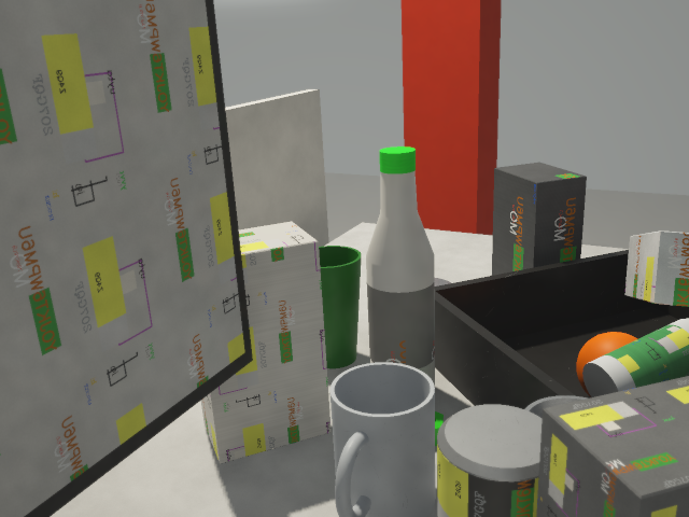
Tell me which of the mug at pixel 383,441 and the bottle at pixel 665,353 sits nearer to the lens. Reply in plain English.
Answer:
The mug, I think.
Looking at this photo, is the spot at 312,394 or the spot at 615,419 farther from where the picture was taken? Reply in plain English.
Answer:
That's the spot at 312,394.
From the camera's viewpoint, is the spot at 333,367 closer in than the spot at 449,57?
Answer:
yep
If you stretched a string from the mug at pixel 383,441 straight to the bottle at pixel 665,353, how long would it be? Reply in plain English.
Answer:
Estimated: 23.8 cm.
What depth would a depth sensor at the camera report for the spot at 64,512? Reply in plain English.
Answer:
That's 49.4 cm.
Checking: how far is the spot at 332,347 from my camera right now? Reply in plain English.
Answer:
The spot at 332,347 sits about 66.9 cm away.
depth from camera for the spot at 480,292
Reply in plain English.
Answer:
68.6 cm.
